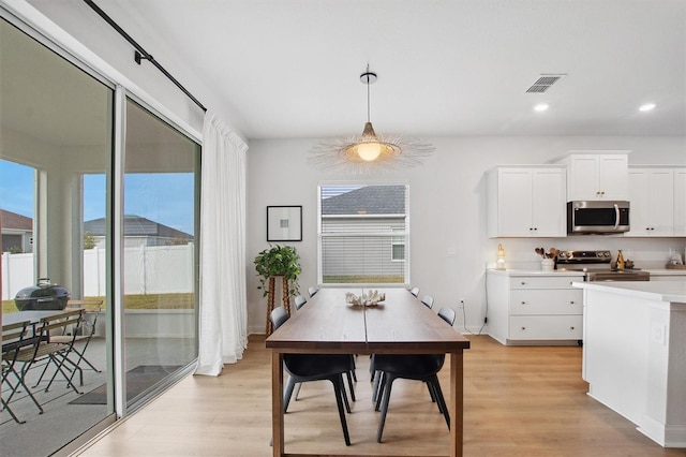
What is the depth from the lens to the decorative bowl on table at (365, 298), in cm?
301.8
